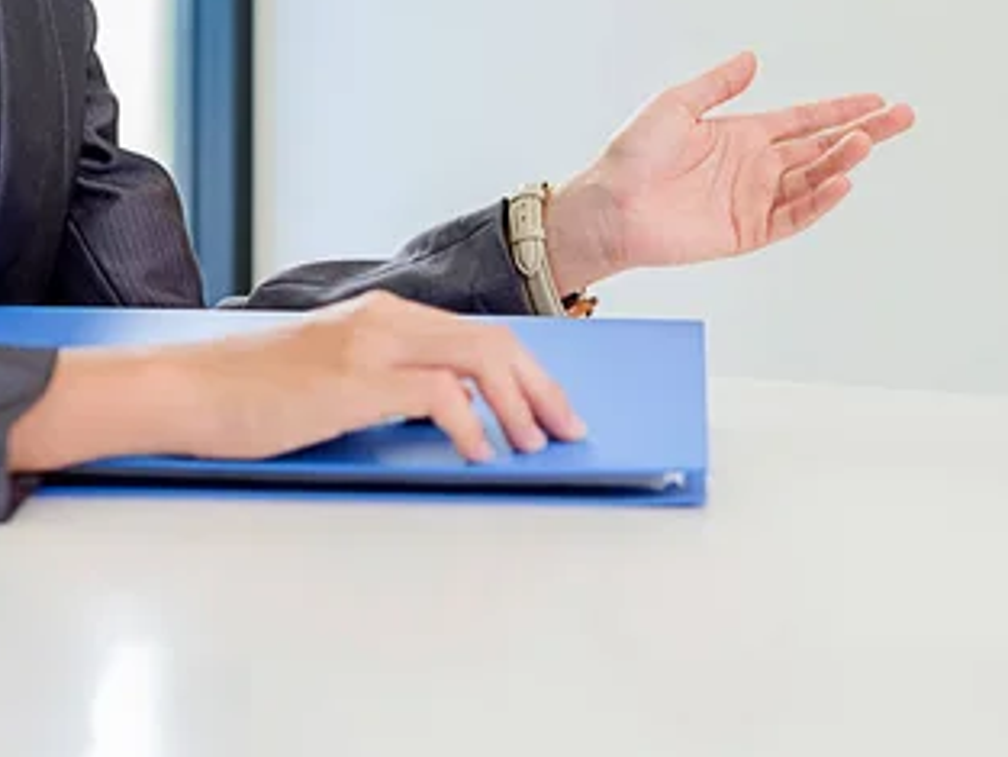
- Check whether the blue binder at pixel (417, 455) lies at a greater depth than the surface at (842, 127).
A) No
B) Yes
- A
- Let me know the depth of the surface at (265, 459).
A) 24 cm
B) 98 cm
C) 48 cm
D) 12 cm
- B
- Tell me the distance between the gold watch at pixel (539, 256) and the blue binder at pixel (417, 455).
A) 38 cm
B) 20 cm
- A
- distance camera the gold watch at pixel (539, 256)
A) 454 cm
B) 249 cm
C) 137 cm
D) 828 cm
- C
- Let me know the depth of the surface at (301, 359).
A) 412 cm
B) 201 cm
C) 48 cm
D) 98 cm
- D
